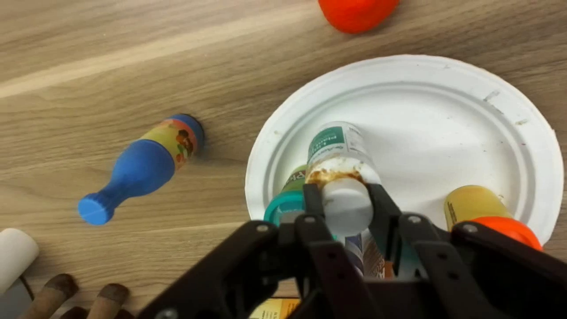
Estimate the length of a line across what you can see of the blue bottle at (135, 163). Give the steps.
True span ~ 3.2 cm
Edges: (125, 149), (155, 190)
Apparent span = sqrt((155 - 125)**2 + (190 - 149)**2) = 51 px
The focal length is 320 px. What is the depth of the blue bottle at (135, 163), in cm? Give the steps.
Distance = focal length * true span / apparent span = 320 * 3.2 / 51 = 20.1 cm
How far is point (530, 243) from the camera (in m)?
0.190
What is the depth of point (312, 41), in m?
0.214
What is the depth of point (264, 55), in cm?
22.4
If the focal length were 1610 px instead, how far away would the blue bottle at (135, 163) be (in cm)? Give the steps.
Distance = focal length * true span / apparent span = 1610 * 3.2 / 51 = 101.0 cm
